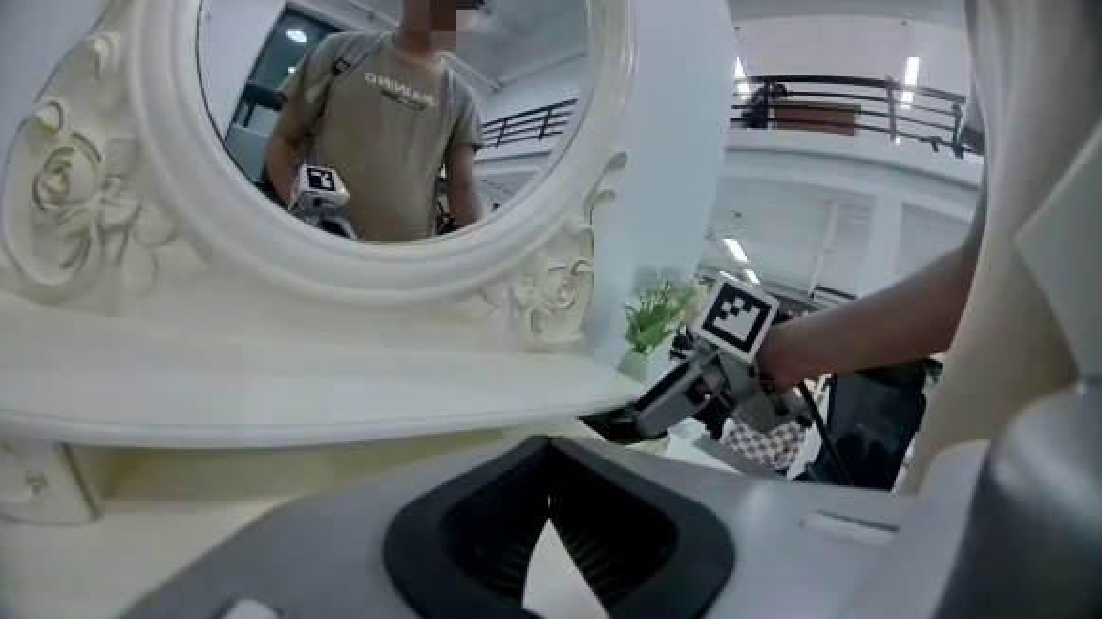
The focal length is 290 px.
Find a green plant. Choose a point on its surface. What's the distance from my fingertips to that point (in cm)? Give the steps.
Where the fingertips would meet: pixel (567, 429), depth ≈ 11.0 cm
Green plant: pixel (665, 297), depth ≈ 45.5 cm
Forward = object depth − fingertip depth = 45.5 − 11.0 = 34.5 cm
Right of the fingertips ≈ 18.6 cm
Down from the fingertips ≈ -5.3 cm
Total distance = √(forward² + right² + down²) = √(34.5² + 18.6² + (-5.3)²) = 39.6 cm
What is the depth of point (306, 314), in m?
0.20
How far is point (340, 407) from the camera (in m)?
0.16
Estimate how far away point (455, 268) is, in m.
0.28
